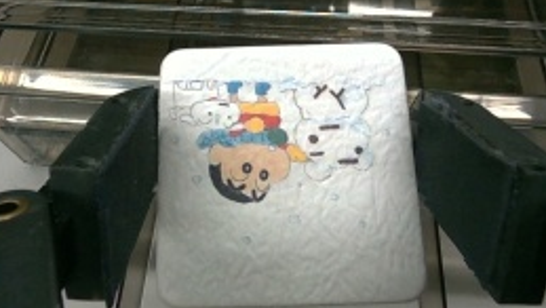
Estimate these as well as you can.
Width of the small white card please. Give it in inches. Reply in plain English.
About 1.9 inches.
Estimate the distance between the camera and the small white card. Give it in inches. Reply in plain English.
Approximately 3.4 inches.
